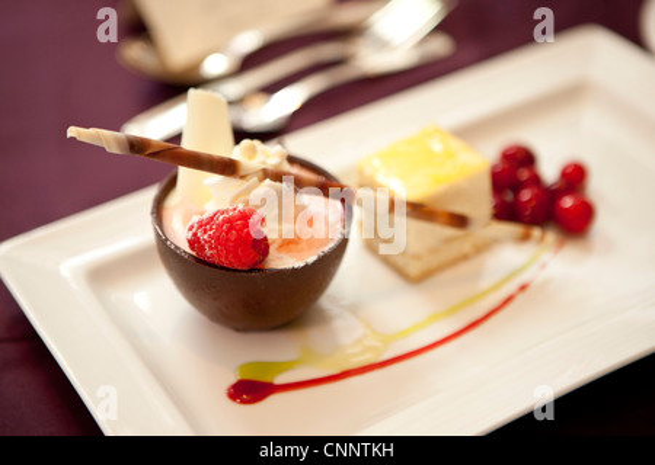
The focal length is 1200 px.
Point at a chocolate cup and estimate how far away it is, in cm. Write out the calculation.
Pixel: (248, 285)
Edge pixels: (165, 268), (328, 285)
Apparent size = √((328 − 165)² + (285 − 268)²) = 164 px
Real size ≈ 4.8 cm
Depth = focal length × real size / apparent size = 1200 × 4.8 / 164 = 35.1 cm
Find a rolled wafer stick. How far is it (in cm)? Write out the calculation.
Pixel: (242, 170)
Edge pixels: (67, 132), (478, 225)
Apparent size = √((478 − 67)² + (225 − 132)²) = 421 px
Real size ≈ 11.8 cm
Depth = focal length × real size / apparent size = 1200 × 11.8 / 421 = 33.6 cm
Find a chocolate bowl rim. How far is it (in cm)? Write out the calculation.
Pixel: (253, 271)
Edge pixels: (152, 223), (350, 221)
Apparent size = √((350 − 152)² + (223 − 221)²) = 198 px
Real size ≈ 6.0 cm
Depth = focal length × real size / apparent size = 1200 × 6.0 / 198 = 36.4 cm
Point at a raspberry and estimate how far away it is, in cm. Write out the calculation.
Pixel: (229, 237)
Edge pixels: (187, 233), (267, 241)
Apparent size = √((267 − 187)² + (241 − 233)²) = 80 px
Real size ≈ 2.3 cm
Depth = focal length × real size / apparent size = 1200 × 2.3 / 80 = 34.5 cm
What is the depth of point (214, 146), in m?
0.363
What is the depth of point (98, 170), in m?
0.448
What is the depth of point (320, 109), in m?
0.477
